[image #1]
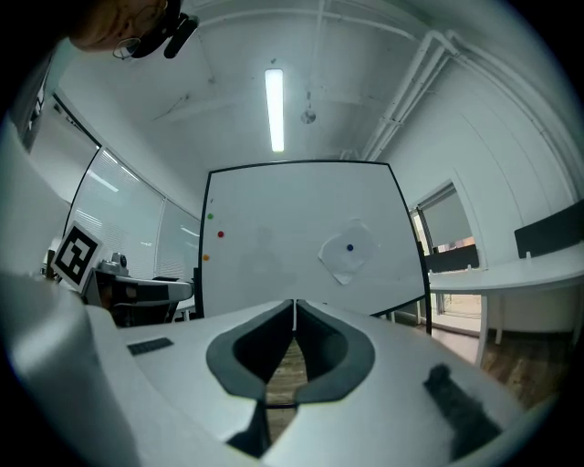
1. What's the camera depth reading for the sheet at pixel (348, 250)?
0.6 metres.
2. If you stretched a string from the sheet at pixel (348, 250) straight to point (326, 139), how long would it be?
2.8 metres.
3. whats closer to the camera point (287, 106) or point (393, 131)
Point (393, 131).
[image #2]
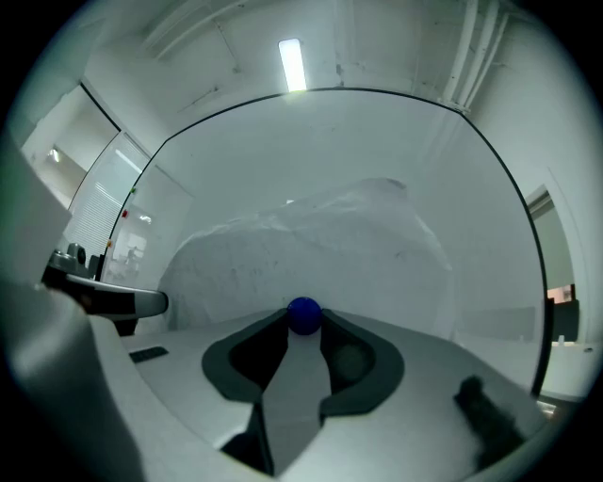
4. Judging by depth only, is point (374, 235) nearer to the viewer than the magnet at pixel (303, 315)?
Nope.
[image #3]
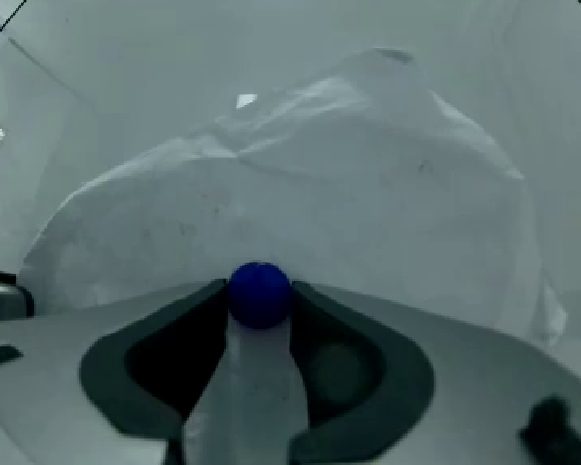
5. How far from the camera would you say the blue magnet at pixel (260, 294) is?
0.1 metres.
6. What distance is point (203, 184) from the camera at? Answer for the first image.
3.0 metres.
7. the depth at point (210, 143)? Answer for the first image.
2.3 metres.
